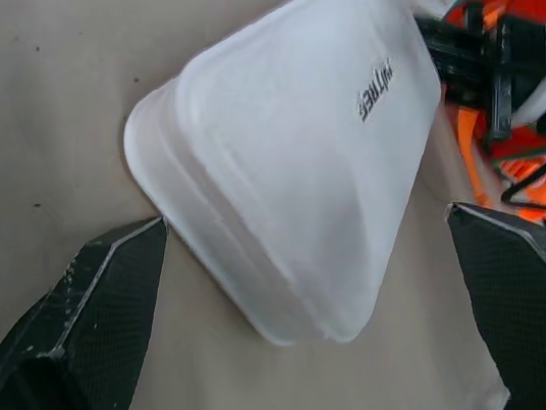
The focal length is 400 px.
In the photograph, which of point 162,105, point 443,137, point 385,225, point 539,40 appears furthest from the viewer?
point 443,137

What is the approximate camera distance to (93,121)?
0.096 m

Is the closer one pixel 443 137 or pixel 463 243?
pixel 463 243

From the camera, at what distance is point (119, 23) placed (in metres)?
0.108

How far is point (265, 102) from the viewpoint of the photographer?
4.01 inches

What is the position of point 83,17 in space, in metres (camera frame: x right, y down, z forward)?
(-0.048, -0.048, 0.101)

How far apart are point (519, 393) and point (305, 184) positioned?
6.4cm

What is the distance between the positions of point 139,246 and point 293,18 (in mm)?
81

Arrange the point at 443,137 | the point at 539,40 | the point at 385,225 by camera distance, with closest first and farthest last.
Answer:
the point at 385,225
the point at 539,40
the point at 443,137

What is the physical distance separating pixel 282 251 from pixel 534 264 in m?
0.051

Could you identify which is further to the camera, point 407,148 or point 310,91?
point 407,148

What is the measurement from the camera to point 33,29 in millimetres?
92

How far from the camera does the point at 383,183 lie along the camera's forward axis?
143 mm

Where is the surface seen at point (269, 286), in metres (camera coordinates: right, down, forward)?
(-0.001, 0.020, 0.101)

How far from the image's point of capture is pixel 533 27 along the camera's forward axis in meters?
0.206

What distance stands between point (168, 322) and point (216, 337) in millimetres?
16

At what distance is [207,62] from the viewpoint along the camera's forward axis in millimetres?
92

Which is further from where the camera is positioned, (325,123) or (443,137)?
(443,137)

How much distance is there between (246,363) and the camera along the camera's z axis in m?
0.114

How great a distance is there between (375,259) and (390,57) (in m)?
0.093

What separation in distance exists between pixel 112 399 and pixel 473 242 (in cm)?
7.9

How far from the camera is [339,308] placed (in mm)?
109

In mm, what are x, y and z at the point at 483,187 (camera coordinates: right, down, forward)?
(174, -15, 330)
